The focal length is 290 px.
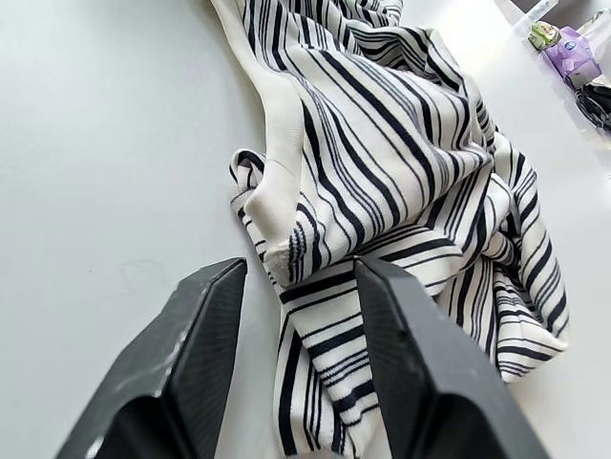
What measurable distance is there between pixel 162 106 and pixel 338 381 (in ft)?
0.45

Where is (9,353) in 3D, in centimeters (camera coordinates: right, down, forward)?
(-8.2, 3.0, 7.9)

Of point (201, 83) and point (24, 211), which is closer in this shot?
point (24, 211)

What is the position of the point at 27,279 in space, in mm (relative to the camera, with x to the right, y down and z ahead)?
(-84, 10, 88)

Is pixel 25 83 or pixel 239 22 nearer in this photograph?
pixel 25 83

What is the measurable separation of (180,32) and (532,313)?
9.68 inches

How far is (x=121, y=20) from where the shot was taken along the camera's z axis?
5.57 inches

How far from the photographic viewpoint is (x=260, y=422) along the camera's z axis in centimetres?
9.7

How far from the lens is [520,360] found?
14.1 cm

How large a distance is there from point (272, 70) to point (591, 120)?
86.1cm

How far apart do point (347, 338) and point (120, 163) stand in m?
0.11

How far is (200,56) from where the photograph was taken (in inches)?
6.14

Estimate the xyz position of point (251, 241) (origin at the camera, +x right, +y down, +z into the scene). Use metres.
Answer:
(-0.022, -0.002, 0.120)

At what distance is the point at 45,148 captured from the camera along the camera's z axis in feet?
0.34

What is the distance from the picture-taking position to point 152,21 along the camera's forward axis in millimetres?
150

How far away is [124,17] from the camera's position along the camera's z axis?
14.3 centimetres

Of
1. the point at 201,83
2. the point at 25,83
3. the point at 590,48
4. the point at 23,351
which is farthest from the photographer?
the point at 590,48

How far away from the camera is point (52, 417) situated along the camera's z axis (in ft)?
0.26

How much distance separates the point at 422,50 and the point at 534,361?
195 millimetres

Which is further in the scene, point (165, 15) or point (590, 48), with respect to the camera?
point (590, 48)

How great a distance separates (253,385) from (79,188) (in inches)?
3.67

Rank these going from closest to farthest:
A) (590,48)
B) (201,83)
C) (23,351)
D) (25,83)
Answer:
(23,351) → (25,83) → (201,83) → (590,48)

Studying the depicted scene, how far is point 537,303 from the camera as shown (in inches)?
6.35
